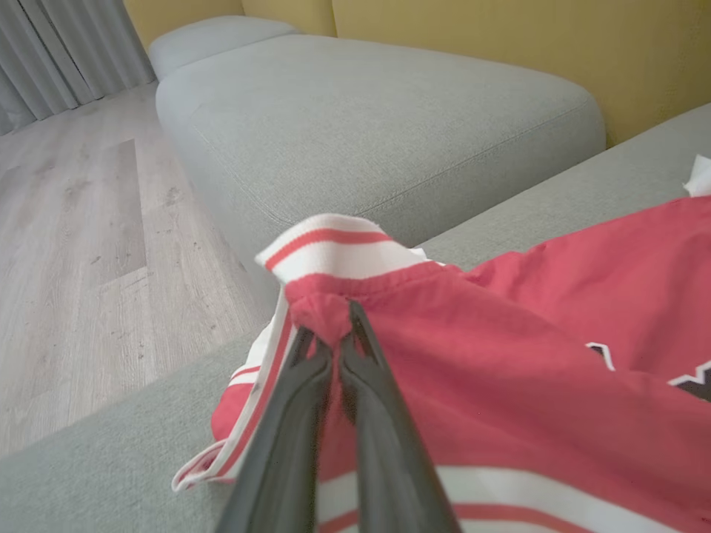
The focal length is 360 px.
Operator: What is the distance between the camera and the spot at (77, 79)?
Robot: It's 250.0 cm away.
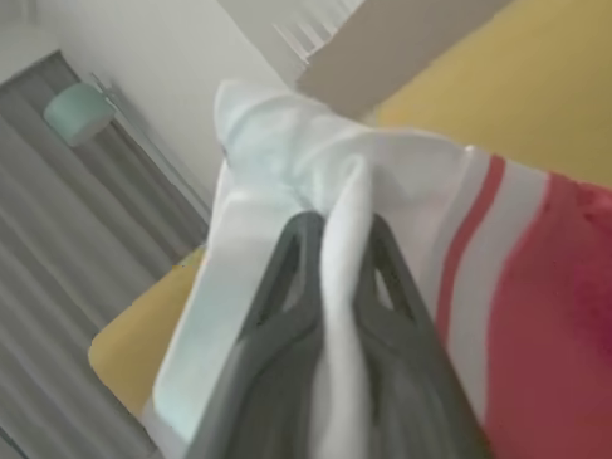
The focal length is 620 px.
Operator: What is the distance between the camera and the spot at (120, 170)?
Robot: It's 345.7 cm away.
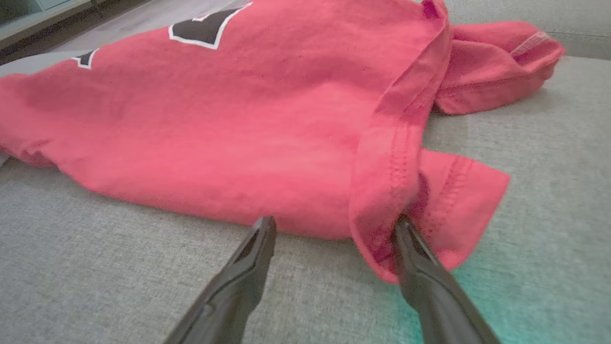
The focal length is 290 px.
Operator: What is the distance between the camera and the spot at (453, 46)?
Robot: It's 16.2 cm away.
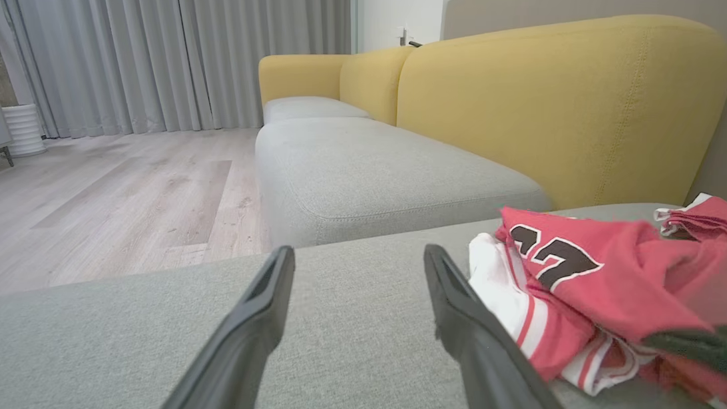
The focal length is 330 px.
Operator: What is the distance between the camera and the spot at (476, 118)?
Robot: It's 101.0 cm away.
